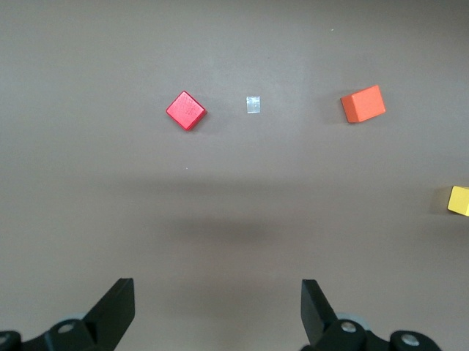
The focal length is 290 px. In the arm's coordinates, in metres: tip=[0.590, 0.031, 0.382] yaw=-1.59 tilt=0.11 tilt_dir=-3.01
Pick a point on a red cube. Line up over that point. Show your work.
Red cube: pixel (186, 111)
Where the gripper would land: (228, 172)
Error right in the image ≈ -0.069 m
Error up in the image ≈ 0.115 m
Image right, in the arm's axes = (cos(yaw), sin(yaw)) = (cos(-1.59), sin(-1.59)) = (-0.019, -1.000)
Image up, in the arm's axes = (-sin(yaw), cos(yaw)) = (1.000, -0.019)
Move = error right × image right + error up × image up = -0.069 × (-0.019, -1.000) + 0.115 × (1.000, -0.019) = (0.116, 0.067) m
New position = tip + move = (0.590, 0.031) + (0.116, 0.067) = (0.706, 0.098) m
Distance to move = √(0.116² + 0.067²) = 0.134 m
Lined up to begin with (within 0.02 m)? 0.134 ≥ 0.02, so no
